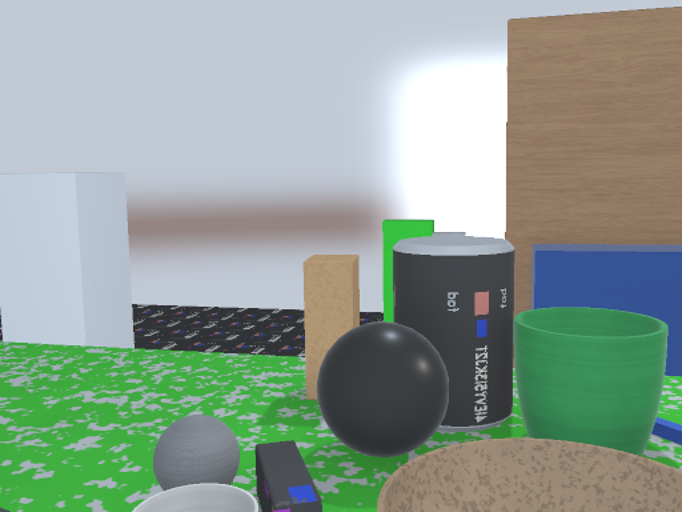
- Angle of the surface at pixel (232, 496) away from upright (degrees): 1°
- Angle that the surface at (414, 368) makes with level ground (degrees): 60°
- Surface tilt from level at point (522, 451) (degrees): 80°
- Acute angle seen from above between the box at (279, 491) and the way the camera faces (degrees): 14°
